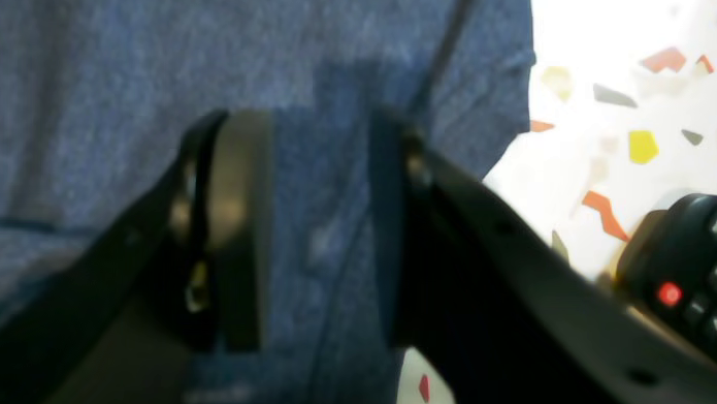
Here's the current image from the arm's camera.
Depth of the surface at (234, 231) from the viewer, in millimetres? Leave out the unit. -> 86
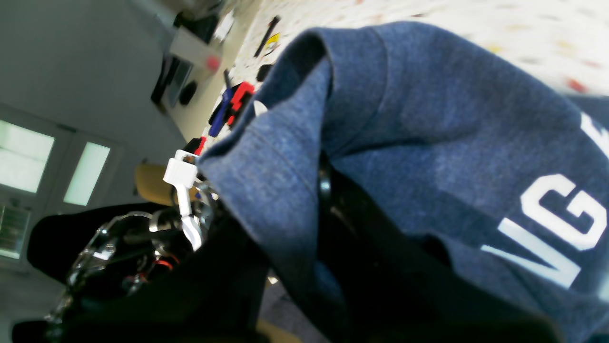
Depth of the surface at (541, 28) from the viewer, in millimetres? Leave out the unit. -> 199
